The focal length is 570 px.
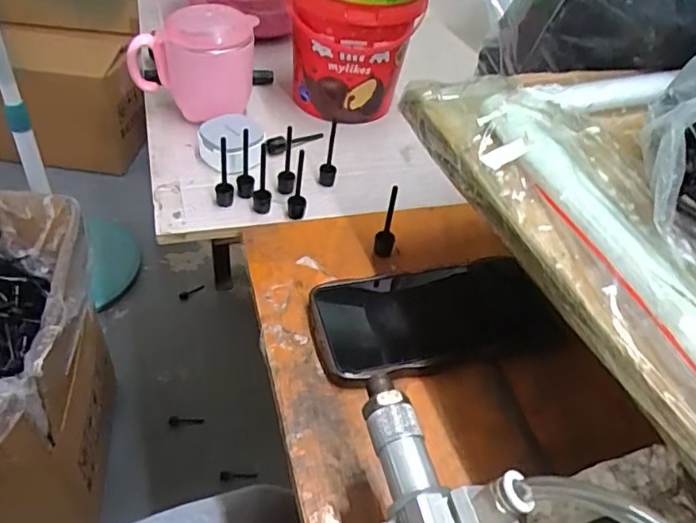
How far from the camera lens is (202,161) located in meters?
0.496

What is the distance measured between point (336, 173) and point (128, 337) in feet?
2.939

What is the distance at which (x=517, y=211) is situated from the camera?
28.6 cm

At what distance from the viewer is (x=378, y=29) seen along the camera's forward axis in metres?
0.496

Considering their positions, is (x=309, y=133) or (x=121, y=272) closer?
(x=309, y=133)

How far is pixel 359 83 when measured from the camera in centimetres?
54.0

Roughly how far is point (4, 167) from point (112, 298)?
2.104ft

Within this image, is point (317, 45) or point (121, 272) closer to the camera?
point (317, 45)

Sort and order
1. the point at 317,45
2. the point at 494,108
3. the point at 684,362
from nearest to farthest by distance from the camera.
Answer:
the point at 684,362, the point at 494,108, the point at 317,45

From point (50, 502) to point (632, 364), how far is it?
809 millimetres

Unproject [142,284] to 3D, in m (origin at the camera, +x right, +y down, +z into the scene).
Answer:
(-0.482, 0.054, 1.321)

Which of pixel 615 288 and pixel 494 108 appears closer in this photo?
pixel 615 288

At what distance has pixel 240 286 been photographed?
4.439 ft

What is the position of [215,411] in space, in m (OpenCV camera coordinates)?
(-0.257, 0.288, 1.109)

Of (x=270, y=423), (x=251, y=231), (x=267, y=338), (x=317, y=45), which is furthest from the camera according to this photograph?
(x=270, y=423)

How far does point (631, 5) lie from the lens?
403 millimetres

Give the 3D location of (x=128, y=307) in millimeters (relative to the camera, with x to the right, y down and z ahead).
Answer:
(-493, 101, 1269)

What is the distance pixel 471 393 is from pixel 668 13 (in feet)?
0.968

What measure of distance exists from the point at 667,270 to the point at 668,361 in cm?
4.3

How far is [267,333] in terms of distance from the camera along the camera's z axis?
14.90 inches

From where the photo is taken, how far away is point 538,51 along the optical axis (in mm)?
458

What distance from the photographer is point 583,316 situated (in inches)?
9.63

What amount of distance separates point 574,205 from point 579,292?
46 millimetres
